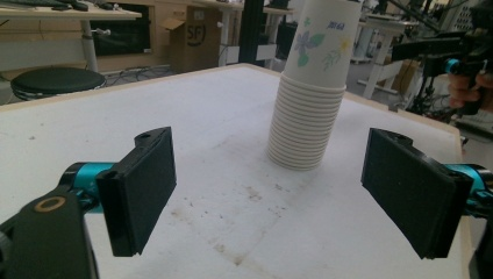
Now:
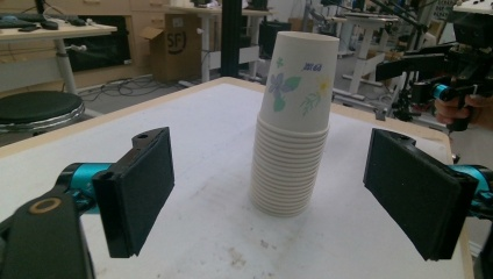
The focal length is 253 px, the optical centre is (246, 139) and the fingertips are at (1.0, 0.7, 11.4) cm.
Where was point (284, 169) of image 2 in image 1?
[302, 122]
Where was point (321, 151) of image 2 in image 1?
[337, 109]
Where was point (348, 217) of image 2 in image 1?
[355, 177]
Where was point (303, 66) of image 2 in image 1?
[327, 24]
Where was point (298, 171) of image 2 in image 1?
[314, 125]
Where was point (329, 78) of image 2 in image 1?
[350, 38]
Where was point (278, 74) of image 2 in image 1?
[304, 33]
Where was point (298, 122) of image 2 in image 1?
[318, 77]
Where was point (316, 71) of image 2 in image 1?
[339, 30]
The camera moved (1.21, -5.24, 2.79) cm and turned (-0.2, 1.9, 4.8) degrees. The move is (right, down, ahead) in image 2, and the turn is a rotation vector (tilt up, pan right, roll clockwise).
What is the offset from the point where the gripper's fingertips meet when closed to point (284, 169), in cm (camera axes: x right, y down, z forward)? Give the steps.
In image 1: (302, 122)
Lens distortion: small
Corrected for the turn = (302, 122) rotated by (0.2, -1.9, -4.8) degrees = (292, 117)
Disparity in y = 117 - 169 = -52 px
Pixels from centre = 117 - 139 = -22 px
Depth = (focal length * move down - pixels from centre * move ahead) / disparity = (253 * (-5.24) - (-22) * 2.79) / (-52) = (-1325.72 - (-61.38)) / (-52) = -1264.34 / (-52) = 24.3 cm
Right of the camera = (x - centre x) * depth / focal length = (284 - 246) * 24.3 / 253 = 3.6 cm
Down from the camera = (y - centre y) * depth / focal length = (169 - 139) * 24.3 / 253 = 2.9 cm
From the fingertips = (right, down, depth) - fingertips = (3.6, 2.9, 24.3) - (1.0, 0.7, 11.4) = (2.6, 2.2, 12.9) cm
Between the fingers? no
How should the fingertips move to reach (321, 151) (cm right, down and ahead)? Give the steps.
In image 1: (337, 109)
Lens distortion: small
Corrected for the turn = (337, 109) rotated by (0.2, -1.9, -4.8) degrees = (325, 101)
Disparity in y = 101 - 151 = -50 px
Pixels from centre = 101 - 139 = -38 px
Depth = (focal length * move down - pixels from centre * move ahead) / disparity = (253 * (-5.24) - (-38) * 2.79) / (-50) = (-1325.72 - (-106.02)) / (-50) = -1219.7 / (-50) = 24.4 cm
Right of the camera = (x - centre x) * depth / focal length = (321 - 246) * 24.4 / 253 = 7.2 cm
Down from the camera = (y - centre y) * depth / focal length = (151 - 139) * 24.4 / 253 = 1.2 cm
From the fingertips = (right, down, depth) - fingertips = (7.2, 1.2, 24.4) - (1.0, 0.7, 11.4) = (6.2, 0.5, 13.0) cm
Between the fingers? no
